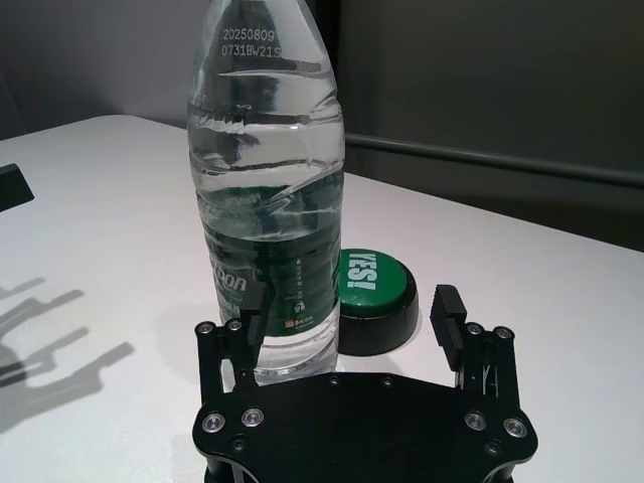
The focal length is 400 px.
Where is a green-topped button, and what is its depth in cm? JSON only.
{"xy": [374, 295], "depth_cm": 23.9}
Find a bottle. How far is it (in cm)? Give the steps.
Pixel: (266, 231)
Edges: (195, 194), (342, 187)
Apparent span = √((342 − 195)² + (194 − 187)²) = 147 px
Physical span ≈ 5.5 cm
Depth = focal length × physical span / apparent span = 400 × 5.5 / 147 = 15.0 cm
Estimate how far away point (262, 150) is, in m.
0.13
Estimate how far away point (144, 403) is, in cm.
21.7
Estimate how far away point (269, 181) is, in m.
0.13
